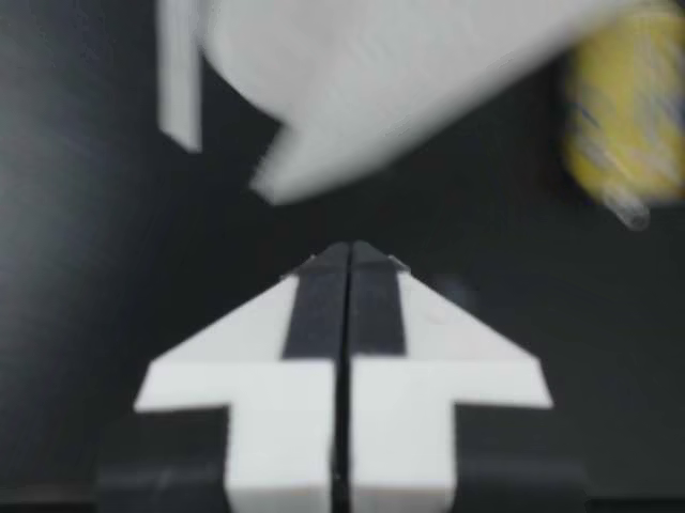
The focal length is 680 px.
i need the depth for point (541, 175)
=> Approximately 440 mm.
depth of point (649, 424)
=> Approximately 468 mm.
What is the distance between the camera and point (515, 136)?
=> Approximately 434 mm.
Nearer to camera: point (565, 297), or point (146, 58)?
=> Point (146, 58).
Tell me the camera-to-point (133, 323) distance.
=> Approximately 366 mm.
